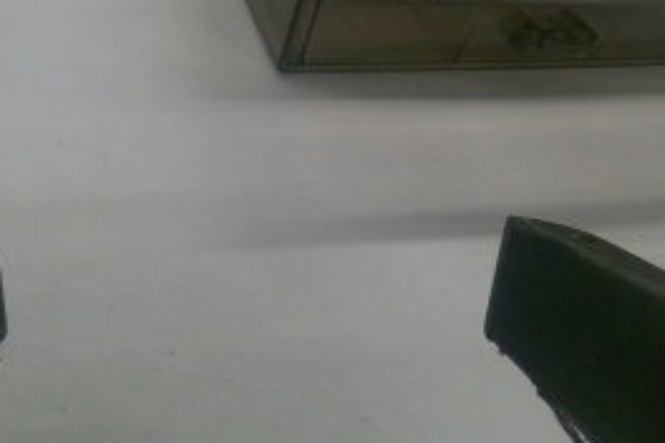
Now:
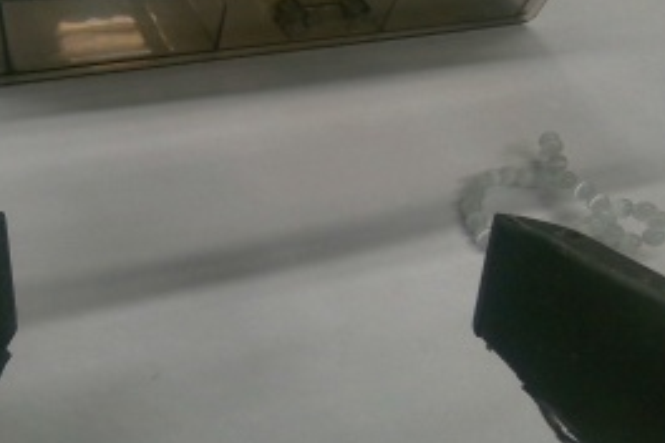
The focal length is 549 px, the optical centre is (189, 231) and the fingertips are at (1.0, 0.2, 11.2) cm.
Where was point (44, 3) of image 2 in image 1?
[347, 8]
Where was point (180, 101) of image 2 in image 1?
[427, 100]
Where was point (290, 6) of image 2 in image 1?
[528, 30]
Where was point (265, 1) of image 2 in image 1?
[505, 24]
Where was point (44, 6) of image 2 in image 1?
[347, 10]
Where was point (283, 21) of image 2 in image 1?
[522, 42]
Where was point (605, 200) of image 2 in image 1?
out of view
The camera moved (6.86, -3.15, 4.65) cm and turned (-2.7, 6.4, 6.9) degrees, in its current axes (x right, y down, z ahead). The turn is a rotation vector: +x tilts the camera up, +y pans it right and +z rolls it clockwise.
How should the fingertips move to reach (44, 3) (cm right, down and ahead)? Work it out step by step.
In image 1: (347, 8)
Lens distortion: small
Corrected for the turn = (347, 8) rotated by (2.7, -6.4, -6.9) degrees = (256, -31)
Disparity in x = 256 - 44 = 212 px
Pixels from centre = 256 - 189 = 67 px
Depth = (focal length × move right - pixels from centre × move ahead) / disparity = (549 × 6.86 - 67 × 4.65) / 212 = (3766.14 - 311.55) / 212 = 3454.59 / 212 = 16.3 cm
Right of the camera = (x - centre x) × depth / focal length = (44 - 189) × 16.3 / 549 = -4.3 cm
Down from the camera = (y - centre y) × depth / focal length = (3 - 231) × 16.3 / 549 = -6.8 cm
Offset = (right, down, depth) - fingertips = (-4.3, -6.8, 16.3) - (1.0, 0.2, 11.2) = (-5.3, -7.0, 5.1) cm
If I closed now, would that point be between the fingertips? no
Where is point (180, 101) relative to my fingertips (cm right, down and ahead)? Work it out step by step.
In image 1: (427, 100)
Lens distortion: small
Corrected for the turn = (427, 100) rotated by (2.7, -6.4, -6.9) degrees = (342, 55)
Disparity in x = 342 - 180 = 162 px
Pixels from centre = 342 - 189 = 153 px
Depth = (focal length × move right - pixels from centre × move ahead) / disparity = (549 × 6.86 - 153 × 4.65) / 162 = (3766.14 - 711.45) / 162 = 3054.69 / 162 = 18.9 cm
Right of the camera = (x - centre x) × depth / focal length = (180 - 189) × 18.9 / 549 = -0.3 cm
Down from the camera = (y - centre y) × depth / focal length = (101 - 231) × 18.9 / 549 = -4.5 cm
Offset = (right, down, depth) - fingertips = (-0.3, -4.5, 18.9) - (1.0, 0.2, 11.2) = (-1.3, -4.7, 7.7) cm
If I closed now, would that point be between the fingertips? no
